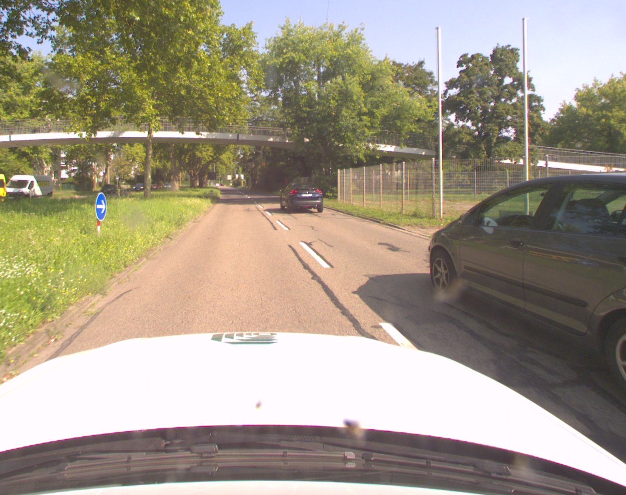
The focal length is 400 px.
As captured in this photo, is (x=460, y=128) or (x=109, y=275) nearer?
(x=109, y=275)

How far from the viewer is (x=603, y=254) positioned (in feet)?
11.0

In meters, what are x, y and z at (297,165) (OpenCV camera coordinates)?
(-2.25, -10.30, 51.10)

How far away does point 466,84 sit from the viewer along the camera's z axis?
3655 cm

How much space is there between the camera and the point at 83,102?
61.9ft

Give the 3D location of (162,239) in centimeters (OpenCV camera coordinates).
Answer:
(-396, -17, 1009)

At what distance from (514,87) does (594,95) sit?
1631 cm

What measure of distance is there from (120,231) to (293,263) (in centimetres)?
439

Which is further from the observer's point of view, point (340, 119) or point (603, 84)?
point (603, 84)

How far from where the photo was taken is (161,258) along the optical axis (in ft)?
26.5

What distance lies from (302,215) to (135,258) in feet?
39.4

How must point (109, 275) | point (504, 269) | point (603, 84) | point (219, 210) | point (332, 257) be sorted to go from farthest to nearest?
point (603, 84)
point (219, 210)
point (332, 257)
point (109, 275)
point (504, 269)

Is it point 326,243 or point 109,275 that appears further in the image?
point 326,243

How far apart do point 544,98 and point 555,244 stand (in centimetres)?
3585

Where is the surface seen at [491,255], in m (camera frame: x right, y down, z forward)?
(1.77, 0.05, 4.61)

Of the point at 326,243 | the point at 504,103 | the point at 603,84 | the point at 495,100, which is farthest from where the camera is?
the point at 603,84

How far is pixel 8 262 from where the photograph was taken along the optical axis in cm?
509

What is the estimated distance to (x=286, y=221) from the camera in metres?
15.8

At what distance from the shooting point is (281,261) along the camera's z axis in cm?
797

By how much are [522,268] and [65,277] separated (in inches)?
199

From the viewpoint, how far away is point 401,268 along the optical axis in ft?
24.6

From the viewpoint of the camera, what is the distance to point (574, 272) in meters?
3.61

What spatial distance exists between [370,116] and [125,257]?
75.1 ft
